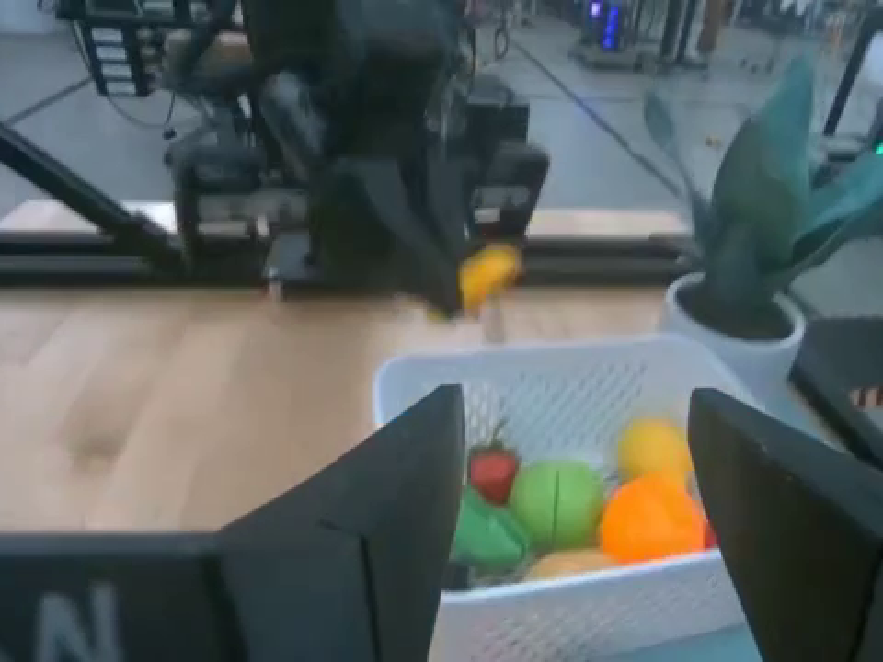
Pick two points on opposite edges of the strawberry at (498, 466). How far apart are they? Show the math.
Actual span ≈ 3.0 cm
Edge pixels: (476, 490), (512, 451)
Span in the image = sqrt((512 - 476)^2 + (490 - 451)^2) = 53 px
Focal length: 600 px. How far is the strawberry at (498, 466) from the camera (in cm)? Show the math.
Distance from the camera = focal length * actual span / span in the image = 600 * 3.0 / 53 = 34.0 cm
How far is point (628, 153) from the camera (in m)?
3.692
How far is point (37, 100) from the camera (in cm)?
299.4
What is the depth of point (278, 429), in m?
0.392
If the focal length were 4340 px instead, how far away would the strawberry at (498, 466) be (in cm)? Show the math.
Distance from the camera = focal length * actual span / span in the image = 4340 * 3.0 / 53 = 245.7 cm
